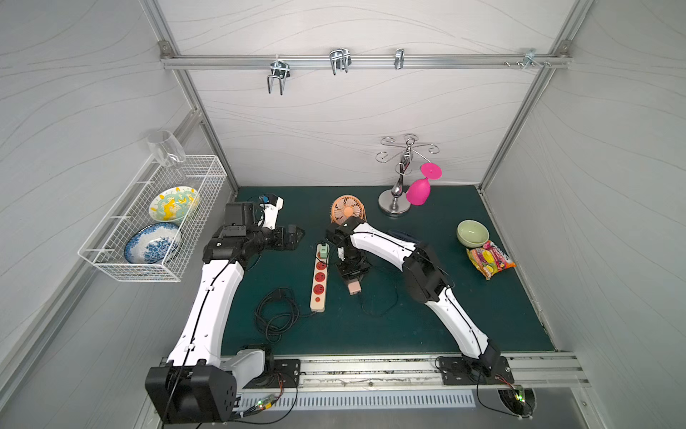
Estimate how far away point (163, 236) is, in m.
0.653
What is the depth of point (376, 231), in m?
0.705
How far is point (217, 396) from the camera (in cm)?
38.5
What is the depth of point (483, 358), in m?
0.644
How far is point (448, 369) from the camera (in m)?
0.754
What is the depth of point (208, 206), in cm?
72.4
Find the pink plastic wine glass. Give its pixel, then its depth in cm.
(418, 192), 99.9 cm
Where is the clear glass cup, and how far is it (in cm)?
(161, 142), 64.8 cm
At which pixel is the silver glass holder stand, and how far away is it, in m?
(394, 202), 1.162 m
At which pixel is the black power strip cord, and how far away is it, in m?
(286, 313), 0.840 m
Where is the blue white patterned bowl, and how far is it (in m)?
(153, 243), 0.643 m
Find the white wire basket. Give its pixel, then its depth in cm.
(154, 230), 64.2 cm
